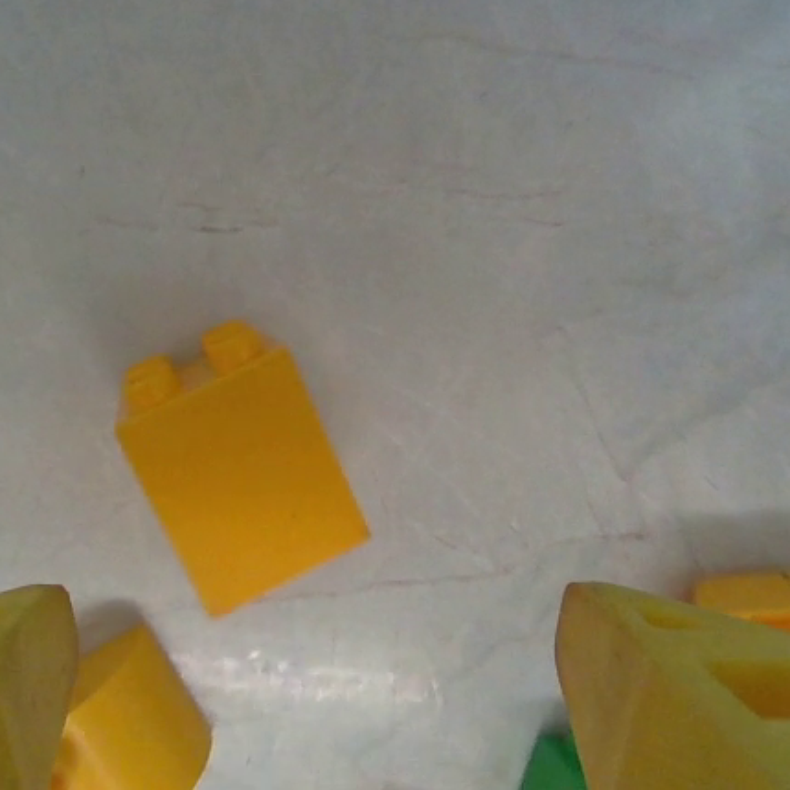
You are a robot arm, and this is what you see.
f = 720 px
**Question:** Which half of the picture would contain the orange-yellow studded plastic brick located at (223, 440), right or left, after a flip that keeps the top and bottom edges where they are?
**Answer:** Right.

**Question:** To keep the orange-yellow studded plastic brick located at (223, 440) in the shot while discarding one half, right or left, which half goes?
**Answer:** Right.

